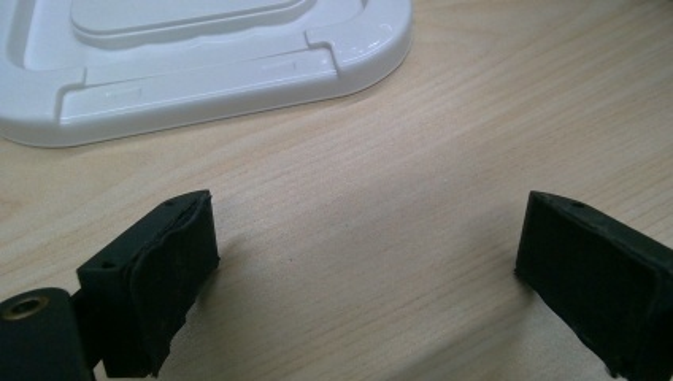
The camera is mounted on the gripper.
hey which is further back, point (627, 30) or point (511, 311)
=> Point (627, 30)
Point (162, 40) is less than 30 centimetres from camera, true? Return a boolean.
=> True
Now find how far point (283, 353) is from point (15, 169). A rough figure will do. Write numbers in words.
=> Eleven centimetres
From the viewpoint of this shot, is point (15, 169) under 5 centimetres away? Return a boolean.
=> False
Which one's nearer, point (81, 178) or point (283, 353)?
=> Point (283, 353)
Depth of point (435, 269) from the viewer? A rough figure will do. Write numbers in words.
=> Ten centimetres
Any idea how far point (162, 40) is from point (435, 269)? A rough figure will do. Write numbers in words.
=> Thirteen centimetres
